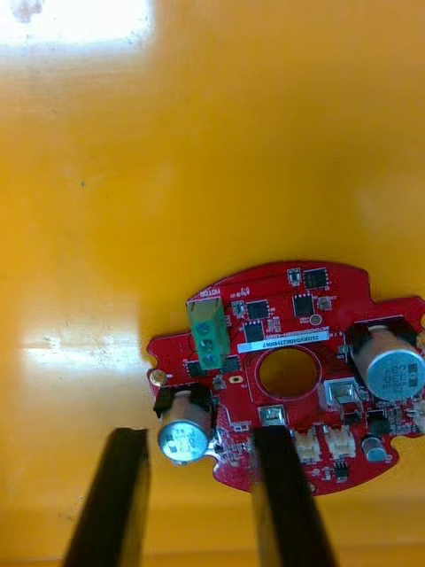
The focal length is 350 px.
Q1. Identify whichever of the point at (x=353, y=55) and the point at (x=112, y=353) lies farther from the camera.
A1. the point at (x=112, y=353)

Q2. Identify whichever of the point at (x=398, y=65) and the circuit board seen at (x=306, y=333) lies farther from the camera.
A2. the circuit board seen at (x=306, y=333)

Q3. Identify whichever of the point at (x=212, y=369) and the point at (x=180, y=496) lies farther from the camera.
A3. the point at (x=180, y=496)

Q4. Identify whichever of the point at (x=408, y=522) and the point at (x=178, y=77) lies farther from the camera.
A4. the point at (x=408, y=522)

